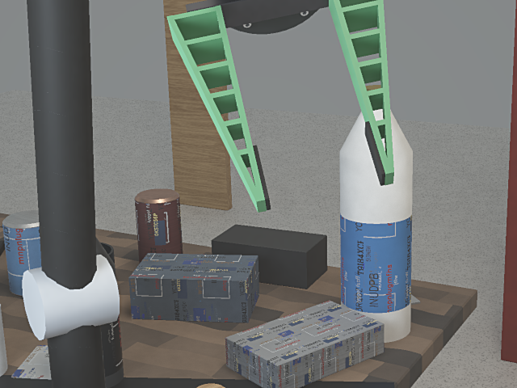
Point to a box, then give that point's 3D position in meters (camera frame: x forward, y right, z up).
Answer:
(277, 253), at (1.351, 0.027, -0.084)

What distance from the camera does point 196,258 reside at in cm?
131.1

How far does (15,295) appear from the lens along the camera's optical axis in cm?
136.2

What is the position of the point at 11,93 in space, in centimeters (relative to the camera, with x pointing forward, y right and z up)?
(697.9, -181.4, 73.9)

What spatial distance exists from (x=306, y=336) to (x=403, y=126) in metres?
4.48

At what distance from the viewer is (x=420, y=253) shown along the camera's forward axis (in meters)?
3.46

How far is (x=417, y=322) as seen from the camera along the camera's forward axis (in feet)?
4.03

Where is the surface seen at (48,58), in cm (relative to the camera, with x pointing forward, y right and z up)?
(76.5, -16.9, 10.9)

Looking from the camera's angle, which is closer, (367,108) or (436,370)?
(367,108)

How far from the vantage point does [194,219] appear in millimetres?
3932

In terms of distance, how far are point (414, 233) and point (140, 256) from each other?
239.3cm

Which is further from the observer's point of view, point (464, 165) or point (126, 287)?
point (464, 165)

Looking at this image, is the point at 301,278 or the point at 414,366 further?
the point at 301,278

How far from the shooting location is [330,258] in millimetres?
3438

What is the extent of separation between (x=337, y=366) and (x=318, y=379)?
2.9 cm

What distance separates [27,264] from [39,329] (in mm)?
491

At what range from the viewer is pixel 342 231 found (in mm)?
1164

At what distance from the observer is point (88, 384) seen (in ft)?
2.90
